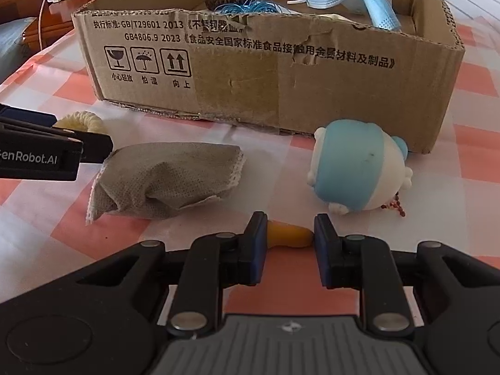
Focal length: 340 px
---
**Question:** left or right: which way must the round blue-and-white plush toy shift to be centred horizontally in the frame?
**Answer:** Left.

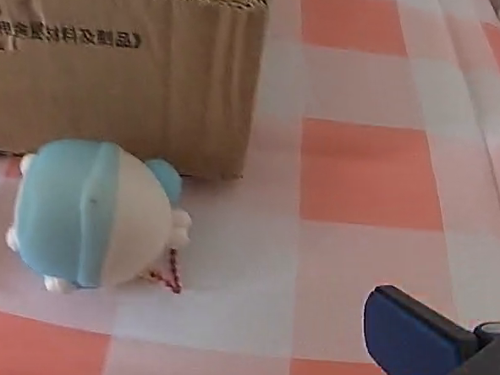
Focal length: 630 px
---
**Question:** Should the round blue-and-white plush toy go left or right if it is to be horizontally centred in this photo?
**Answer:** Right.

